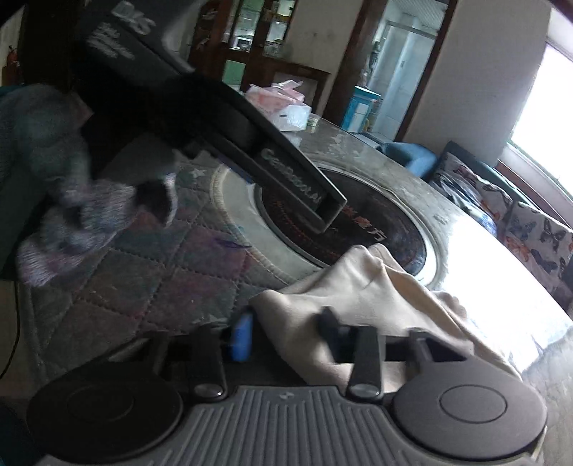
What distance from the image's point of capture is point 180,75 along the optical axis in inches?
2.83

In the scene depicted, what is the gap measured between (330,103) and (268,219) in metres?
2.506

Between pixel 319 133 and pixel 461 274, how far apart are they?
422mm

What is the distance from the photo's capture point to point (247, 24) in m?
3.132

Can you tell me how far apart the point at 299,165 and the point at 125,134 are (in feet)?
0.235

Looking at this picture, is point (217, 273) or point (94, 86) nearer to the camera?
point (94, 86)

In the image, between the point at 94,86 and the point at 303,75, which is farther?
the point at 303,75

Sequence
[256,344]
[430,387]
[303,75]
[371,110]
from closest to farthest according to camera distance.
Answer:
[430,387], [256,344], [303,75], [371,110]

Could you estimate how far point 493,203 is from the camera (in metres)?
1.382

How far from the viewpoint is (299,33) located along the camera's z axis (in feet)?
6.972

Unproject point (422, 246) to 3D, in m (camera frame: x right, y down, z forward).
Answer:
(0.181, -0.003, 0.321)

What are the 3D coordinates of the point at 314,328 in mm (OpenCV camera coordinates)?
(14, 39, 126)

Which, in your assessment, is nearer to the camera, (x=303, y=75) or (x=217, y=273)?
(x=217, y=273)

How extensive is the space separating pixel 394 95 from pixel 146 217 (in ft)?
14.963

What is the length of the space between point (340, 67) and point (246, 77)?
3.474ft

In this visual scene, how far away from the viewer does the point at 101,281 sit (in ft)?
0.517

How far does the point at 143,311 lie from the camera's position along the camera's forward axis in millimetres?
153

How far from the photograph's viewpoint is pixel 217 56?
3013 millimetres

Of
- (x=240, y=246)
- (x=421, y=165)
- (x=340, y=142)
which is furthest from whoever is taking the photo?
(x=421, y=165)

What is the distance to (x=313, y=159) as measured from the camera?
42.7cm

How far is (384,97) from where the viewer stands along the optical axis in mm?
3530

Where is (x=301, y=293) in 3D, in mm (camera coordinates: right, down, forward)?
(11, 32, 188)

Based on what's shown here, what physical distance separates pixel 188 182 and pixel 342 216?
0.184m
